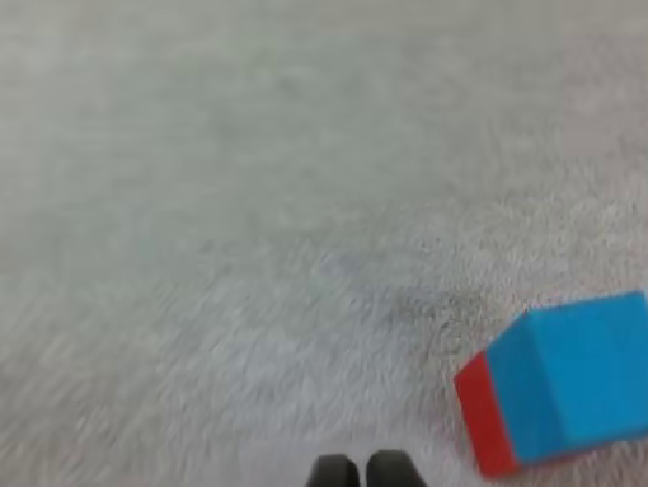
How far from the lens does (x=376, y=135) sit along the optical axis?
0.337 metres

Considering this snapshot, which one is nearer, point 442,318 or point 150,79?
point 442,318

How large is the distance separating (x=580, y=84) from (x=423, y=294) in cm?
13.1

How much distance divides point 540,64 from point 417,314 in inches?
5.50

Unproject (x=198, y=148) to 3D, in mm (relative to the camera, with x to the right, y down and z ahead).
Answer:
(-52, -40, 325)

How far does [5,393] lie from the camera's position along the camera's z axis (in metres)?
0.276

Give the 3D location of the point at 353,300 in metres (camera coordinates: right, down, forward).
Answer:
(0.012, 0.023, 0.304)

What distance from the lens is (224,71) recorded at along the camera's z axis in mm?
342

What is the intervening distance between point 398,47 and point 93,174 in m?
0.147

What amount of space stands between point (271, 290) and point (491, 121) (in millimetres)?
127

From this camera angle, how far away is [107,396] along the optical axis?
0.280 metres

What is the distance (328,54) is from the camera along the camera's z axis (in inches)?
13.83

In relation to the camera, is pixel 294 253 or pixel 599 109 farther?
pixel 599 109

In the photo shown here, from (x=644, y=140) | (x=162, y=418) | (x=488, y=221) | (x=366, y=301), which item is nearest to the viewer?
(x=162, y=418)

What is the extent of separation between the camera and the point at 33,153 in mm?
316

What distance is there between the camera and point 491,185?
1.090 feet

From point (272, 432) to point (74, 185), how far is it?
0.126 m

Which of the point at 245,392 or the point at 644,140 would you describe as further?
the point at 644,140

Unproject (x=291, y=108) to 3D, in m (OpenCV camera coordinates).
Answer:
(-0.014, -0.058, 0.338)

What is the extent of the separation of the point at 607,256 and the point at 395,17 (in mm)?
145

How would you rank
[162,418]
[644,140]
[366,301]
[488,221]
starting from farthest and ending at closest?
1. [644,140]
2. [488,221]
3. [366,301]
4. [162,418]

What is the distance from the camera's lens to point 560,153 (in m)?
0.343

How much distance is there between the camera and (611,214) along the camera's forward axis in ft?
1.091
